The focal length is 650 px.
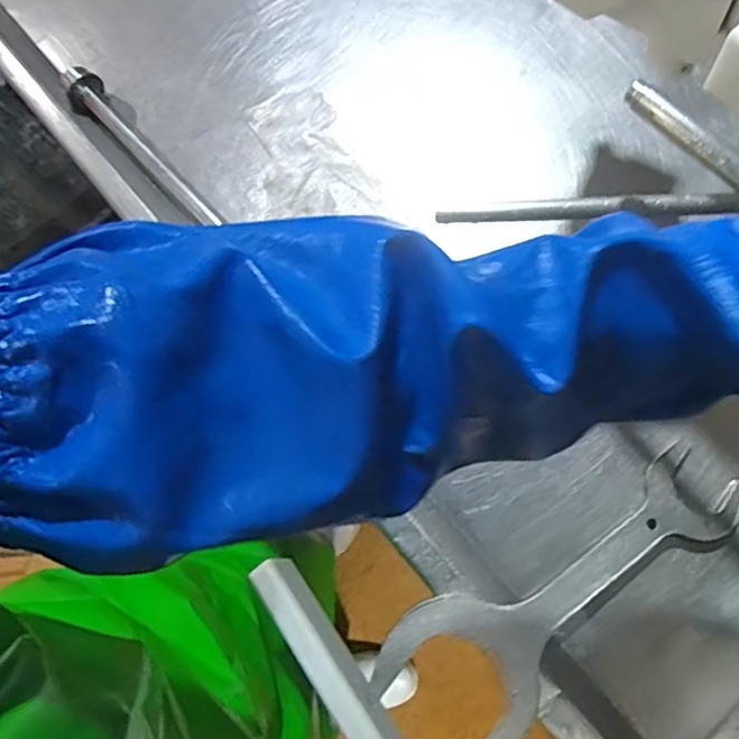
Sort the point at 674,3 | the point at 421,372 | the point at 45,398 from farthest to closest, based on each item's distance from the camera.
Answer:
the point at 674,3 > the point at 421,372 > the point at 45,398

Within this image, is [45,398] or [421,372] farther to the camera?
[421,372]

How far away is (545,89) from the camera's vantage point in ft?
2.323

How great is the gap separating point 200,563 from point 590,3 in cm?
67.3

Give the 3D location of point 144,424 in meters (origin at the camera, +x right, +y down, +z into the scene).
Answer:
(-0.067, 0.016, 0.207)

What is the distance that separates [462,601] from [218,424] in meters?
0.391

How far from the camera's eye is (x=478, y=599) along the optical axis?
550mm

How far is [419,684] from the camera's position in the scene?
1.361 m

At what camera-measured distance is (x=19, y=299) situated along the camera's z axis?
21.0cm

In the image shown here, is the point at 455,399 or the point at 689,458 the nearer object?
the point at 455,399

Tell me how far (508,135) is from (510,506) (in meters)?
0.400

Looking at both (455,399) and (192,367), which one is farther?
(455,399)

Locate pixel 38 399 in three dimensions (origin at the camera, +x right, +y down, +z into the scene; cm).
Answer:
(-9.5, 0.8, 20.2)

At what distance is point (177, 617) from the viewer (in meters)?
0.563

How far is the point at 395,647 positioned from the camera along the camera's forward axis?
54.1 cm

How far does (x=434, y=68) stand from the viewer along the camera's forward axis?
73.1 cm

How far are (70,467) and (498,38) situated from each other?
715 mm

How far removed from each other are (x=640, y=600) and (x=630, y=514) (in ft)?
0.237

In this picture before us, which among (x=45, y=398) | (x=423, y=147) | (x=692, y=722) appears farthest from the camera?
(x=423, y=147)

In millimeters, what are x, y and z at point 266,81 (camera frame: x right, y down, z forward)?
(-118, -337, 756)

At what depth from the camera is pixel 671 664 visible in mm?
558

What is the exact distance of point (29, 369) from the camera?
202mm

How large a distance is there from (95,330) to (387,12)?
706 mm
